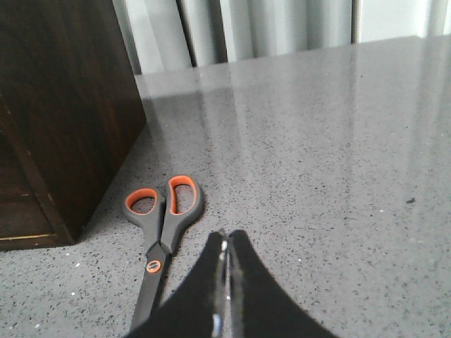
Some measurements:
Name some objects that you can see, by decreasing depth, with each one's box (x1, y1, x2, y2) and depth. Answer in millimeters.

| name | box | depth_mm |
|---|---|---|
| dark brown wooden box | [0, 0, 145, 249] | 315 |
| gray and orange scissors | [123, 175, 204, 330] | 295 |

